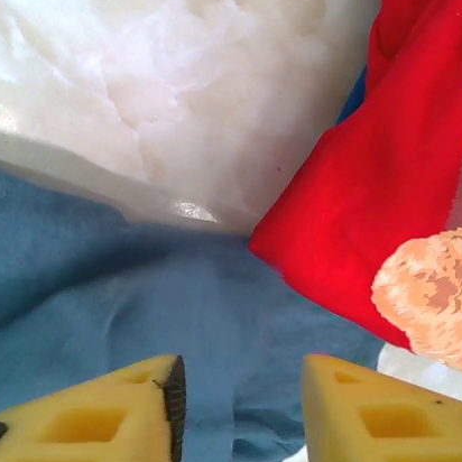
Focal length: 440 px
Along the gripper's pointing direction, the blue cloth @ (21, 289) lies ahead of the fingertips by 6.1 cm.
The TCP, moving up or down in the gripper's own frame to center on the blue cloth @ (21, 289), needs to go 2.2 cm down.
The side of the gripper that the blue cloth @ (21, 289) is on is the left.
